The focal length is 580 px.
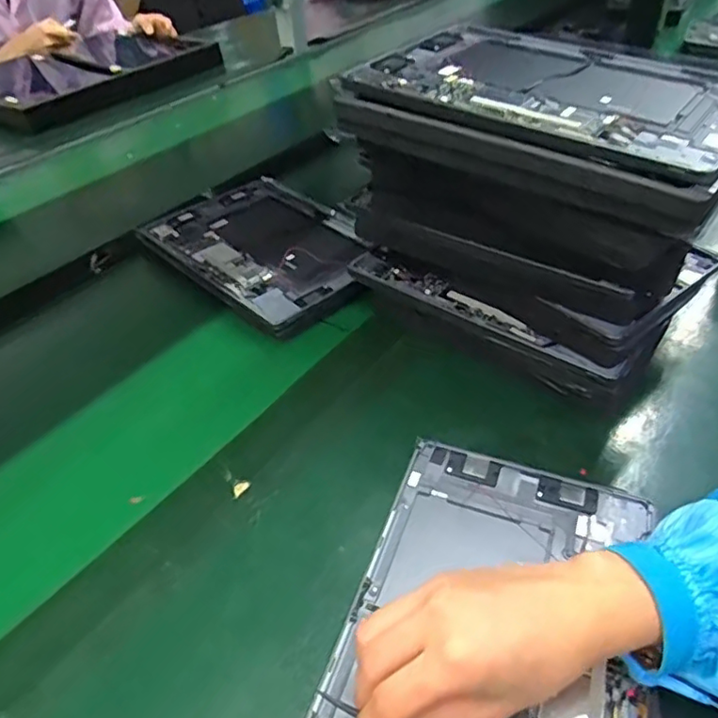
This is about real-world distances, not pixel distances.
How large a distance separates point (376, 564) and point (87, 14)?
1408 millimetres

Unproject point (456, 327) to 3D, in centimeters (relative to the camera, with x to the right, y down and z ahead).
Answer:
(8.3, -2.6, 48.7)

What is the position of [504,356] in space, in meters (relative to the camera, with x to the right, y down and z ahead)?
(0.120, -0.002, 0.470)

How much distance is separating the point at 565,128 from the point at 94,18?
1.32 metres

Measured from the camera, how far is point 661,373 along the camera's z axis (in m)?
0.47

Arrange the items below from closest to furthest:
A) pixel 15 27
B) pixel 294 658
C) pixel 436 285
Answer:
pixel 294 658
pixel 436 285
pixel 15 27

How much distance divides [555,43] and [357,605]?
43.6cm

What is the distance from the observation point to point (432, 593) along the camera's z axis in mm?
276

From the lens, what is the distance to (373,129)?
409 mm

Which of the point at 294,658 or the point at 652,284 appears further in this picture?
the point at 652,284

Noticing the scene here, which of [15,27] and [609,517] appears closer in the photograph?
[609,517]

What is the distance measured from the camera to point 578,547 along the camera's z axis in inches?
14.27

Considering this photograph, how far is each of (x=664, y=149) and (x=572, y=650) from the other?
0.28 m

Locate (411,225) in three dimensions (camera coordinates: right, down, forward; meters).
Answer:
(0.045, -0.112, 0.490)

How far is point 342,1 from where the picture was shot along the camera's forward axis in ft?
4.47

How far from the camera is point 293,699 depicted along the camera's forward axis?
32.6 centimetres

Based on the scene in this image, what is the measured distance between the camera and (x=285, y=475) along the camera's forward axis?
43.6 centimetres

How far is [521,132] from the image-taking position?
359 millimetres

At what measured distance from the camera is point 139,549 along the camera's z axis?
39.4cm

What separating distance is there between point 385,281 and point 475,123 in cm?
17.6

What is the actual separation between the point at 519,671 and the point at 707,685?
0.354 feet

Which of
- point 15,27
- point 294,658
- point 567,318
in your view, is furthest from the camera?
point 15,27
